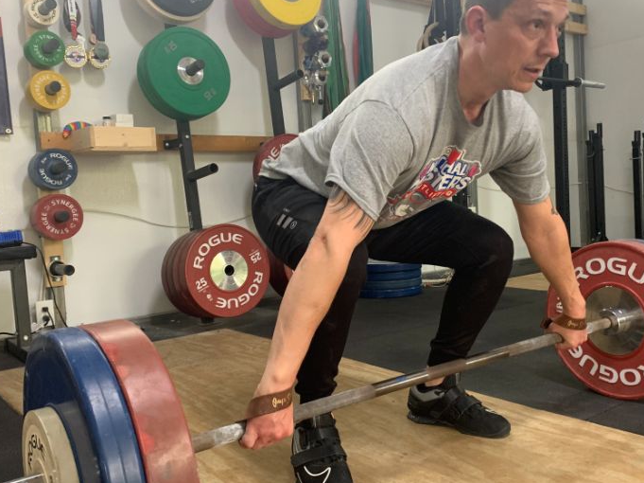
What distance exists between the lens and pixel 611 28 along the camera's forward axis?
541 centimetres

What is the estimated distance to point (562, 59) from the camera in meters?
4.12

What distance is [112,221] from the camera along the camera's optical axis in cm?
330

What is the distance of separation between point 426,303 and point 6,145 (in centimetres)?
220

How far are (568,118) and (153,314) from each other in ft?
13.3

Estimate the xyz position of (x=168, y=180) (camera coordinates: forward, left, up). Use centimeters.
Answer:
(347, 82, 33)

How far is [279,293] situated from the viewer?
3619 mm

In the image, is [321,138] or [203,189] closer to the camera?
[321,138]

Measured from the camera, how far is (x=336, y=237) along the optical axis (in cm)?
101

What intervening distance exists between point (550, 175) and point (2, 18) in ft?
13.8

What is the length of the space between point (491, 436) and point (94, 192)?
246cm

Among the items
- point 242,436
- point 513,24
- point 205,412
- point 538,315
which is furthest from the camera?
point 538,315

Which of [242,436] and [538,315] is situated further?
[538,315]

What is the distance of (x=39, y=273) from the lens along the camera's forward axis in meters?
3.12

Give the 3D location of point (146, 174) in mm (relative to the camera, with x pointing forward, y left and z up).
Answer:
(3398, 919, 349)

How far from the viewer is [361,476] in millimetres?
1295

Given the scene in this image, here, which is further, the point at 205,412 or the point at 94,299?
the point at 94,299

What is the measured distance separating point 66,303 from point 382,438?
7.19ft

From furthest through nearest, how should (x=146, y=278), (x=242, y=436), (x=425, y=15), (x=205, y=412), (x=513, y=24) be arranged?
(x=425, y=15)
(x=146, y=278)
(x=205, y=412)
(x=513, y=24)
(x=242, y=436)

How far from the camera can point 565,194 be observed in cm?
414

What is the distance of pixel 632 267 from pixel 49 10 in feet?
8.80

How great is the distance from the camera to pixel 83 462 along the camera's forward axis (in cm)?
78

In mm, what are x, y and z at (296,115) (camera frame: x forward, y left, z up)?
(3899, 153, 771)
